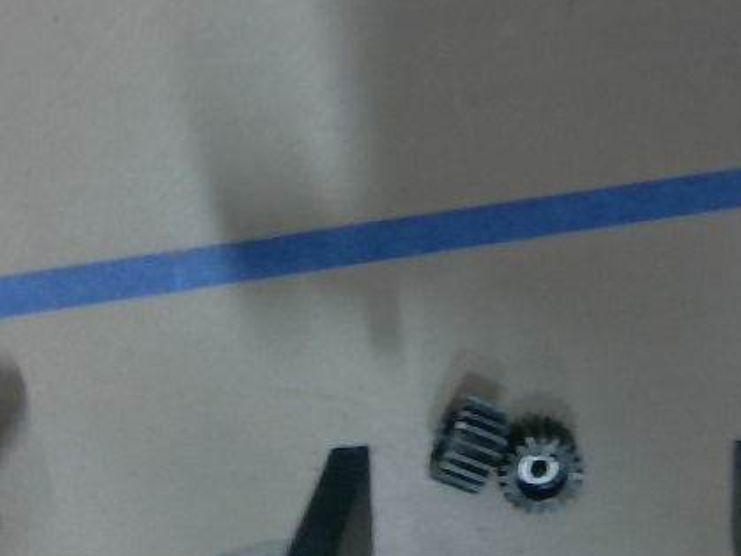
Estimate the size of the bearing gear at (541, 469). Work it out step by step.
Real span ≈ 2.3 cm
Edges: (541, 417), (541, 510)
Apparent span = 510 − 417 = 93 px
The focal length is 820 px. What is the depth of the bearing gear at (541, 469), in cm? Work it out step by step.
Depth = focal length × real span ÷ apparent span = 820 × 2.3 ÷ 93 = 20.3 cm
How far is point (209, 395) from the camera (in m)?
0.201
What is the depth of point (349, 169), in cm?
19.3
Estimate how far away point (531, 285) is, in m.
0.203
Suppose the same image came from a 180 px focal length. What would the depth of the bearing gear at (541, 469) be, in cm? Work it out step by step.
Depth = focal length × real span ÷ apparent span = 180 × 2.3 ÷ 93 = 4.5 cm
